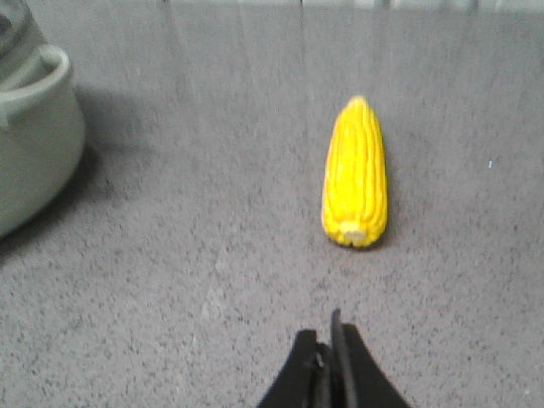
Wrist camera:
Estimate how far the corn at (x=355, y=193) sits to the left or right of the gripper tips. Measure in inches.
0.9 inches right.
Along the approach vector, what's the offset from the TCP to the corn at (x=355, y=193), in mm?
264 millimetres along the approach axis.
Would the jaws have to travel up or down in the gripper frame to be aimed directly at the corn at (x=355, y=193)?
It's down.
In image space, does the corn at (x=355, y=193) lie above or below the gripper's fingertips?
In the picture, the corn at (x=355, y=193) is above the gripper's fingertips.
